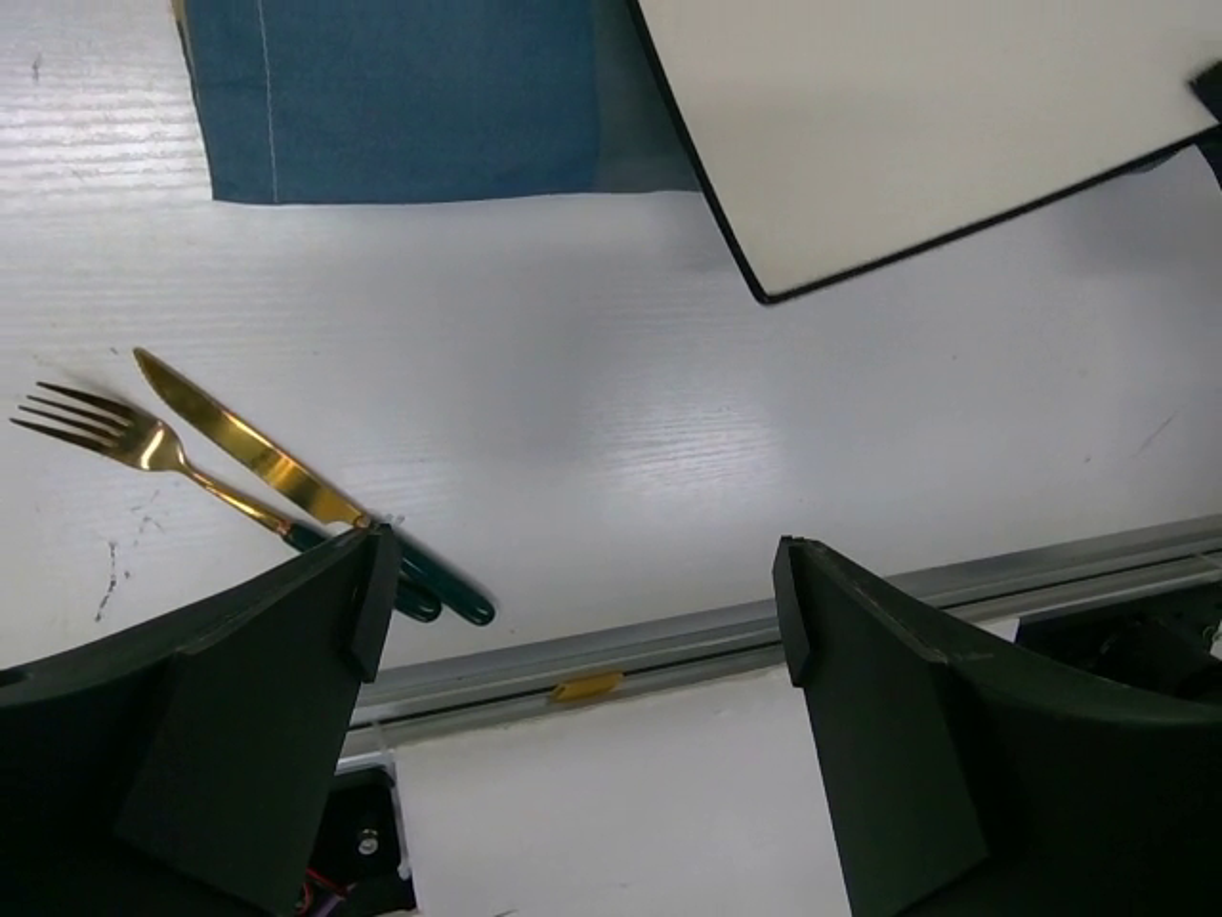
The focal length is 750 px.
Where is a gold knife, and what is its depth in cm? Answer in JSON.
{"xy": [249, 459], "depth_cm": 32.2}
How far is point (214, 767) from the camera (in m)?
0.089
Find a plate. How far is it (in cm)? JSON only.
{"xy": [917, 115], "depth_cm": 25.5}
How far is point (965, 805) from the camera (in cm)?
7.5
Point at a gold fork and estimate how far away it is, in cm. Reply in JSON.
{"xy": [115, 436], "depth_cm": 30.1}
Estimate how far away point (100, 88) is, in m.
0.262
